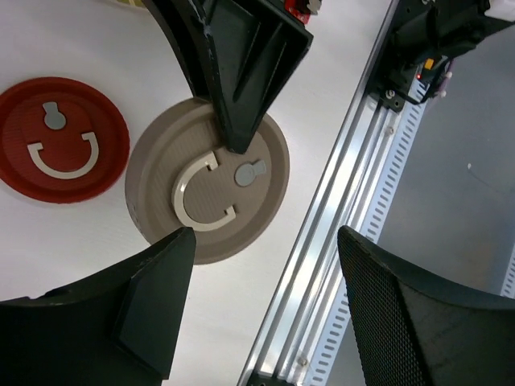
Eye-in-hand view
A robot reported the round beige lid at column 185, row 181 as the less distant object compared with the red lid at column 65, row 146. Was that report accurate?

yes

Suppose the image were accidentally flipped horizontally. Would the round beige lid at column 185, row 181 then show up to the right or left of the red lid at column 65, row 146?

left

If you extend the line from the red lid at column 65, row 146 through the round beige lid at column 185, row 181 beyond the round beige lid at column 185, row 181, does it keep heading left or right horizontally?

right

